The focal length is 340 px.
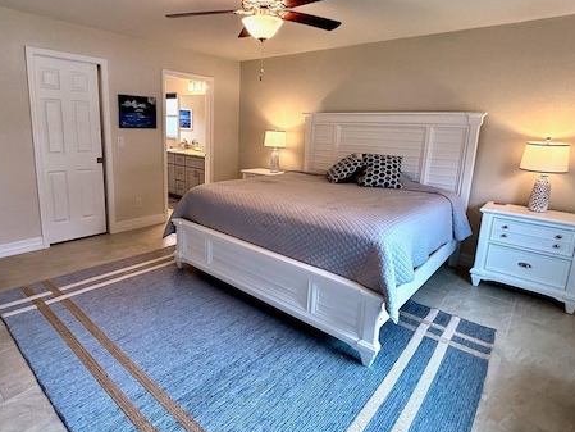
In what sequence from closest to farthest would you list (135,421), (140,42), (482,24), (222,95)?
(135,421) → (482,24) → (140,42) → (222,95)

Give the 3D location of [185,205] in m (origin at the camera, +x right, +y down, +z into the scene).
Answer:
(-0.93, -0.10, 2.98)

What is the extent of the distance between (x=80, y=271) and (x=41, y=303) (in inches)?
22.7

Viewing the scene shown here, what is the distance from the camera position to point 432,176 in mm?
3649

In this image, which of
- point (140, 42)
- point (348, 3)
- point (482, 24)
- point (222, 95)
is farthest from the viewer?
point (222, 95)

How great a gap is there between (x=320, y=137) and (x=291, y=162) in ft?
2.19

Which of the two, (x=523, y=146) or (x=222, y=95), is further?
(x=222, y=95)

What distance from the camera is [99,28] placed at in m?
3.36

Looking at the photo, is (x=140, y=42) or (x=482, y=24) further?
(x=140, y=42)

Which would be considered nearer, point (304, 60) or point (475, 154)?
point (475, 154)

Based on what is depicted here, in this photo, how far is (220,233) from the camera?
273 centimetres

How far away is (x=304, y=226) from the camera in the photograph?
2261 mm

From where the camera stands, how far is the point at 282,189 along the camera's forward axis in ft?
10.1

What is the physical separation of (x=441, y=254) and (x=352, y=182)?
114 cm

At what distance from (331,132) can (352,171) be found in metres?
0.78

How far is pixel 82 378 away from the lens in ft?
5.89

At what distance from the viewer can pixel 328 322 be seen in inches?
86.7

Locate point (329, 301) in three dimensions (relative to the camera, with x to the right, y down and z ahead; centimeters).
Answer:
(25, 52, 217)

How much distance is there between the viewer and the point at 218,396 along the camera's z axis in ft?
5.83

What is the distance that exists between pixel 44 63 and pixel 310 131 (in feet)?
10.0

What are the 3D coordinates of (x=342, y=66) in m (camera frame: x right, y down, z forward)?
(0.65, -1.82, 4.07)

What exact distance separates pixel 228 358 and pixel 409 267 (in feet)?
3.94

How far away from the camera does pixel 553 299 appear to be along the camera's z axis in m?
3.07
